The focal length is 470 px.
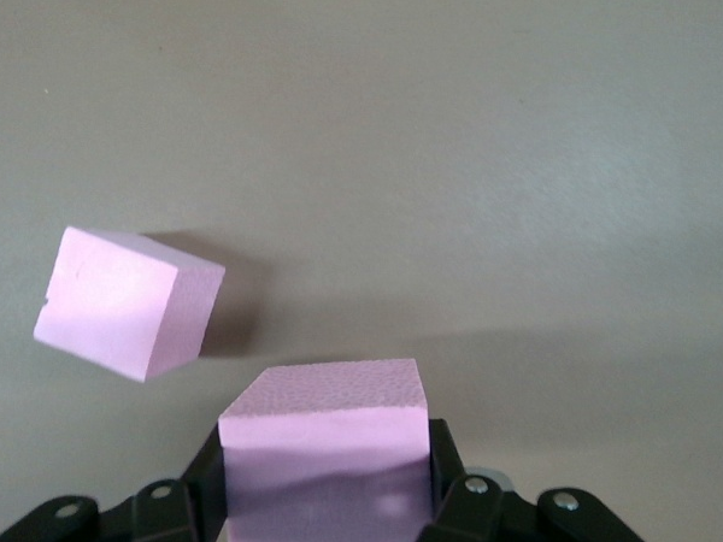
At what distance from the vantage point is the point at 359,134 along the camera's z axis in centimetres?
27.6

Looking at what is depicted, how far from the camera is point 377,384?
0.157m

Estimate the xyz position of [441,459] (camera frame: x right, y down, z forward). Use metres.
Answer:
(0.022, 0.052, 0.128)

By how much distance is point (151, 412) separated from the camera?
292 mm

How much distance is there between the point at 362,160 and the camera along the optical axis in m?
0.276

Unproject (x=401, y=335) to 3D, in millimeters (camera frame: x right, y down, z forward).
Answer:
(24, 38, 276)

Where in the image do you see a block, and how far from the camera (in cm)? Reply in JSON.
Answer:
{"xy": [325, 420], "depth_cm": 13.0}

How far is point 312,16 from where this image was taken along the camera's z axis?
27.8cm

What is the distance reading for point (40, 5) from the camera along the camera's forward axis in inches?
11.62

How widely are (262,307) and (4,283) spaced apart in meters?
0.172

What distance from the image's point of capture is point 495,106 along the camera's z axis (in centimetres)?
26.8

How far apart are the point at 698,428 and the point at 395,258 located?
0.640ft

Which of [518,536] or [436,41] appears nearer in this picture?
[518,536]

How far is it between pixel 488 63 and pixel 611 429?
222 millimetres

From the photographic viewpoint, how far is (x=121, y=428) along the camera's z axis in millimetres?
294

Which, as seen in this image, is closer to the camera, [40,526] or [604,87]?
[40,526]

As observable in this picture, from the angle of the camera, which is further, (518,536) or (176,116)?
(176,116)

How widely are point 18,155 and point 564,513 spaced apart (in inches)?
13.95
